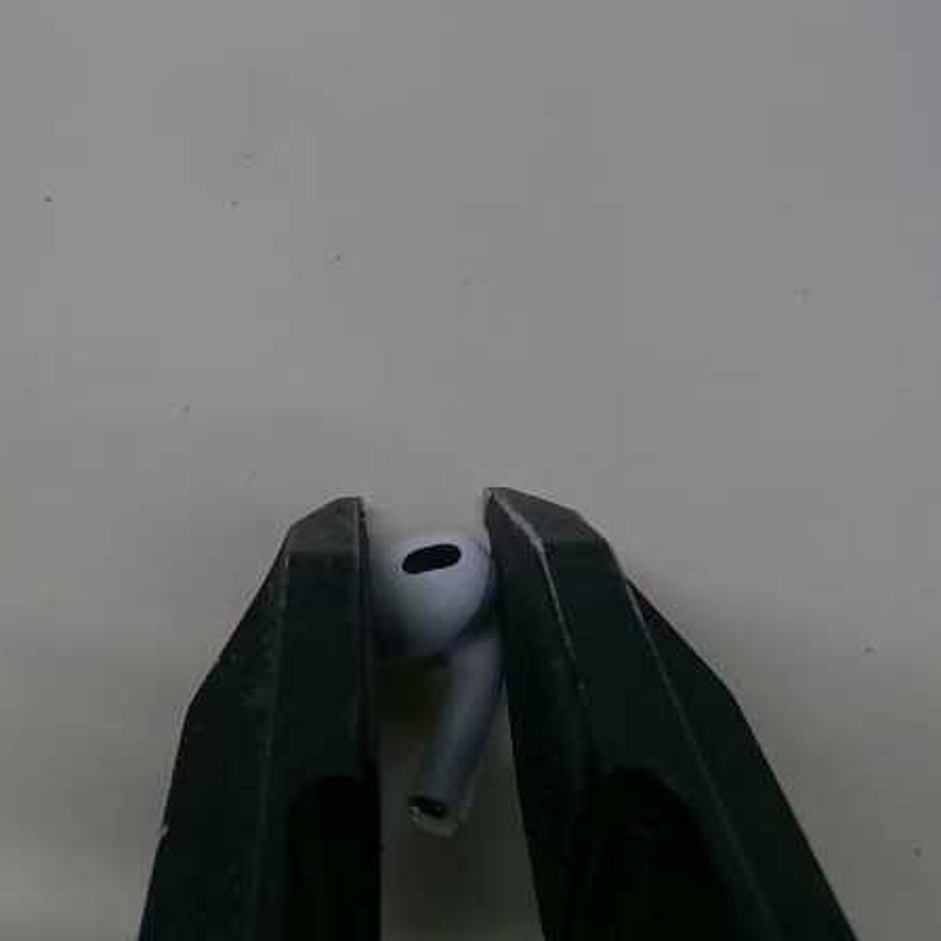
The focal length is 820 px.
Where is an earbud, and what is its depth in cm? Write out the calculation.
Pixel: (433, 589)
Edges: (429, 534), (454, 829)
Apparent size = sqrt((454 - 429)**2 + (829 - 534)**2) = 296 px
Real size ~ 3.1 cm
Depth = focal length * real size / apparent size = 820 * 3.1 / 296 = 8.6 cm
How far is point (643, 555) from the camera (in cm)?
10.6
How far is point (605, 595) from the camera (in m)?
0.072
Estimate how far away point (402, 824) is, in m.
0.086
